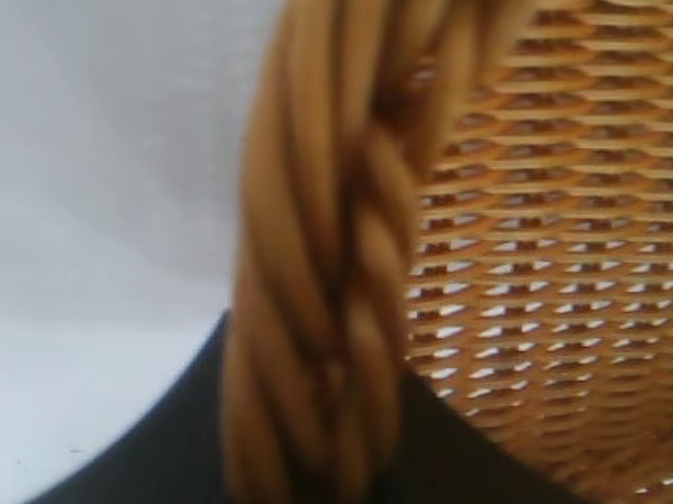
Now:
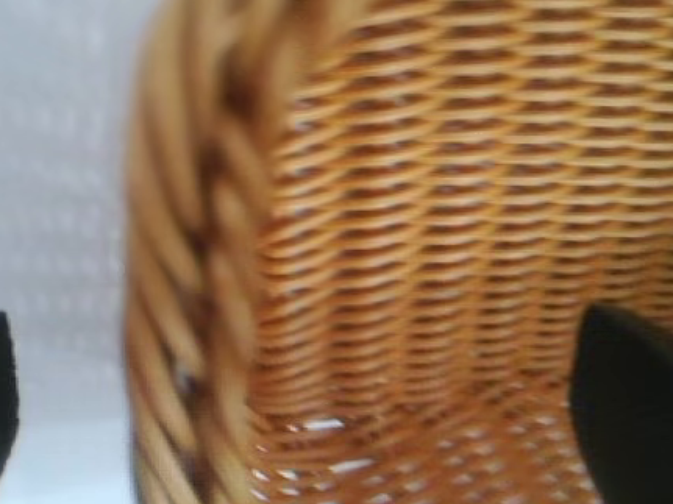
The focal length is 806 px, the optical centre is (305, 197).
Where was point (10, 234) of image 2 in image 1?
[204, 163]
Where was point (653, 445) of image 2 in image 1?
on the gripper
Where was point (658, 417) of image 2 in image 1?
on the gripper
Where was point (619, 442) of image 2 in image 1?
on the gripper
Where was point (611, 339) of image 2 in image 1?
on the gripper
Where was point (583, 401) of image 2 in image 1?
on the gripper
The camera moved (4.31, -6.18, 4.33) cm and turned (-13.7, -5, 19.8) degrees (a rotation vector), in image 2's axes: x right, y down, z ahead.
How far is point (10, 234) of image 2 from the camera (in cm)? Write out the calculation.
In image 1: (204, 163)
Lens distortion: small
Without the rotation = (204, 163) rotated by (13.7, 5, -19.8) degrees = (232, -5)
Shift in y = -5 - 234 = -239 px
Pixels from centre = -5 - 197 = -202 px
Depth = (focal length * move down - pixels from centre * move ahead) / shift = (806 * (-6.18) - (-202) * 4.33) / (-239) = (-4981.08 - (-874.66)) / (-239) = -4106.42 / (-239) = 17.2 cm
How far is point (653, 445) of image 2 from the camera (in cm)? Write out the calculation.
In image 1: it moves with the camera, so can't triangulate
Depth by eye: about 10.2 cm
